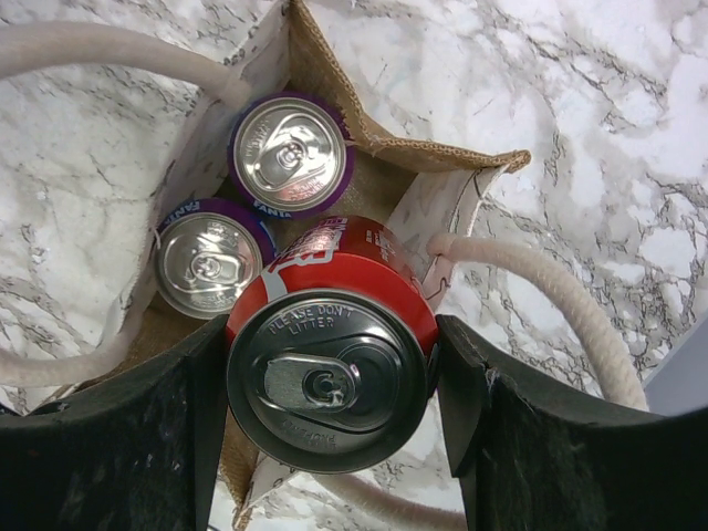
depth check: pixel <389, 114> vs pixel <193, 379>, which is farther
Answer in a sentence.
I think pixel <389, 114>.
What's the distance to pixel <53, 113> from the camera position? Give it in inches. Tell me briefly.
Somewhere near 12 inches.
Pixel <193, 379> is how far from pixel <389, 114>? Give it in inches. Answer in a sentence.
It's about 11 inches.
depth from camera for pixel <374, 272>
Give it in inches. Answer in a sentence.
The camera is 5 inches from pixel <374, 272>.
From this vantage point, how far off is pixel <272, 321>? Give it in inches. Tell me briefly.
Approximately 4 inches.
